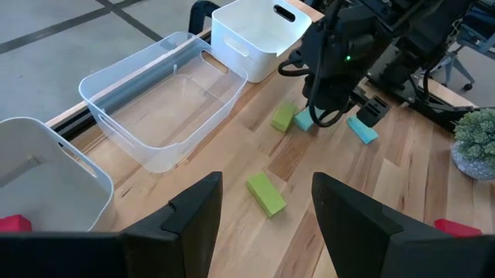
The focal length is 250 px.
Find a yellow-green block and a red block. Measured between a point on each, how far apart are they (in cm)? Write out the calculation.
Yellow-green block: pixel (265, 193), depth ~ 34.6 cm
Red block: pixel (14, 223), depth ~ 24.4 cm
Gap across the image ~ 25.3 cm
Depth gap = 34.6 - 24.4 = 10.2 cm
Distance = sqrt(gap across the image**2 + depth gap**2) = sqrt(25.3**2 + 10.2**2) = 27.3 cm
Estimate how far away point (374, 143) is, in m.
0.479
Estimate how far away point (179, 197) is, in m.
0.079
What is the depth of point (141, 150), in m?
0.285
